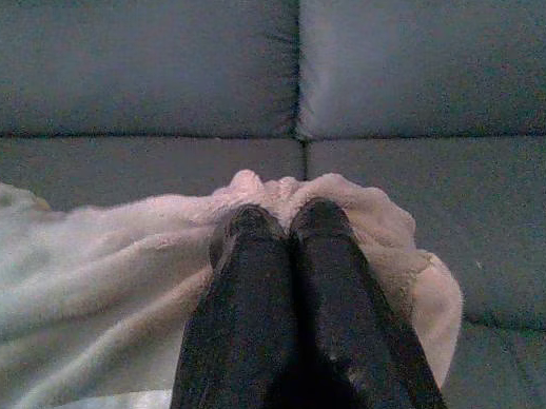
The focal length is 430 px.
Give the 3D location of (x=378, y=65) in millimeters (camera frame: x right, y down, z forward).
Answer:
(147, -194, 598)

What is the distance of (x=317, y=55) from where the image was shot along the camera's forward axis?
615 millimetres

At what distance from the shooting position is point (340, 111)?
2.040 ft

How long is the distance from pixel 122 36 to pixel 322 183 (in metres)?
0.588

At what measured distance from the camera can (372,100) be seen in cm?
61.1

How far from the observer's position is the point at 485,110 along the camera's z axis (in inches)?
23.99

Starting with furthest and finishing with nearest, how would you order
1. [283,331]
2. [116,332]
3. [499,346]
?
[499,346]
[116,332]
[283,331]

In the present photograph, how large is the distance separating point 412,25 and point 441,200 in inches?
10.11

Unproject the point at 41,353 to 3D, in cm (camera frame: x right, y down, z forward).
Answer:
(-5.3, 3.4, 9.5)

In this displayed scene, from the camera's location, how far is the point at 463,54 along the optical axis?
58.8 cm

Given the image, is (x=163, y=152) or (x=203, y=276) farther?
(x=163, y=152)

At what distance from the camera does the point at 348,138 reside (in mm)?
633

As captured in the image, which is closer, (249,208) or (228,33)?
(249,208)

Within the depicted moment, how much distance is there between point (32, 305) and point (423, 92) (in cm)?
59.9

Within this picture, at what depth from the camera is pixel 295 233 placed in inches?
3.43

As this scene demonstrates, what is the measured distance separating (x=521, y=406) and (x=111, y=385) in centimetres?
31.4

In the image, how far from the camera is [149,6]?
0.600 metres

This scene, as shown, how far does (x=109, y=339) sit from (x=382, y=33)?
595mm

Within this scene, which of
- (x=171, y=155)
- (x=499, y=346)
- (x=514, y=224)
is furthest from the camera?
(x=171, y=155)

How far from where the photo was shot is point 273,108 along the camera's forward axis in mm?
636

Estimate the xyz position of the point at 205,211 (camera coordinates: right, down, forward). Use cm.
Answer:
(-1.8, 0.2, 10.9)

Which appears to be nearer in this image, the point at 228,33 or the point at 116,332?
the point at 116,332

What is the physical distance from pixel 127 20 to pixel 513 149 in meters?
0.570
